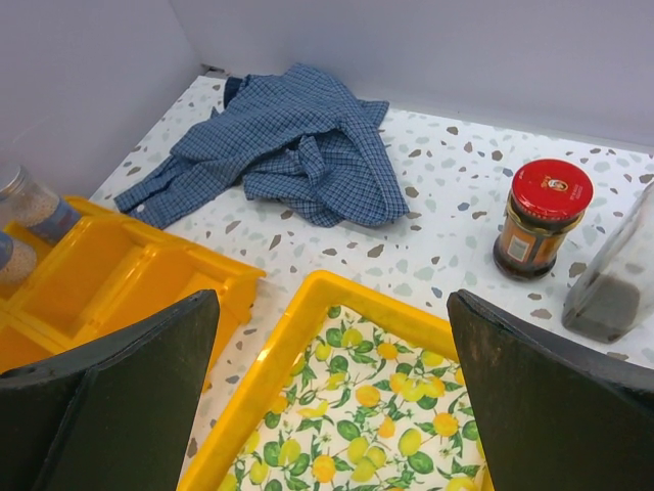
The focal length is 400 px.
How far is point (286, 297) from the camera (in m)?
0.50
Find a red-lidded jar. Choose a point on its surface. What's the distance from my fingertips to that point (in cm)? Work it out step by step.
Where the fingertips would meet: pixel (331, 300), depth ≈ 14.9 cm
Red-lidded jar: pixel (550, 194), depth ≈ 34.7 cm
Ahead = object depth − fingertip depth = 34.7 − 14.9 = 19.8 cm
Right of the fingertips ≈ 18.8 cm
Down from the fingertips ≈ -6.7 cm
Distance = √(ahead² + right² + down²) = √(19.8² + 18.8² + (-6.7)²) = 28.1 cm
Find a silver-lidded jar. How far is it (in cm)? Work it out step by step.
Pixel: (28, 204)
Opposite edges: (16, 220), (44, 186)
Size in pixels = √((44 − 16)² + (220 − 186)²) = 44 px
Real size ≈ 5.3 cm
Depth = focal length × real size / size in pixels = 400 × 5.3 / 44 = 48.2 cm
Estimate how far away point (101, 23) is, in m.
0.62
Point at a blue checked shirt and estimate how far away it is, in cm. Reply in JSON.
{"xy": [293, 137], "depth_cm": 54.0}
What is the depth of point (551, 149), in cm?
53.9
